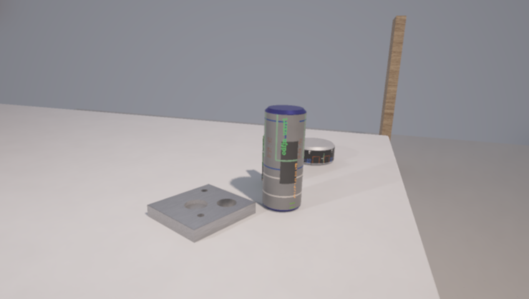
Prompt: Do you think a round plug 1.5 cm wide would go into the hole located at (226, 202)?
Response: yes

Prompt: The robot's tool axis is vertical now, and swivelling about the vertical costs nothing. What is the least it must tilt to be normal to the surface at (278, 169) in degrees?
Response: around 90 deg

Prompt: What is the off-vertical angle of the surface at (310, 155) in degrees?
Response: around 0 deg

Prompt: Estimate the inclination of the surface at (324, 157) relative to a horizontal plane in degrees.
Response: around 90 deg

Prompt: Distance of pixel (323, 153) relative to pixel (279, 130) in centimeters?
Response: around 23.7 cm

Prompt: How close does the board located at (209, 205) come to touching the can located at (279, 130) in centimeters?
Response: around 1.8 cm

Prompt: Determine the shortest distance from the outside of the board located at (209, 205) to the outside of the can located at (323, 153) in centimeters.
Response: around 21.1 cm

